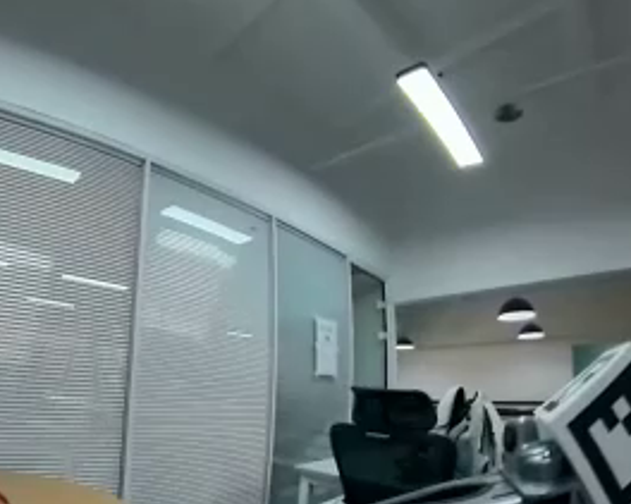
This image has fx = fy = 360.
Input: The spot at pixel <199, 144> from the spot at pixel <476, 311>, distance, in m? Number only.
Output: 4.46
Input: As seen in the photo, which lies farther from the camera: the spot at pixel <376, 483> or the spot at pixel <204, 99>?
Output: spot at pixel <204, 99>
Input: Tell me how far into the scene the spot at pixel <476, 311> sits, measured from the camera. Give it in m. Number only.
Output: 5.35
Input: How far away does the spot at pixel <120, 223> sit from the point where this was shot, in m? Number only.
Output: 1.71
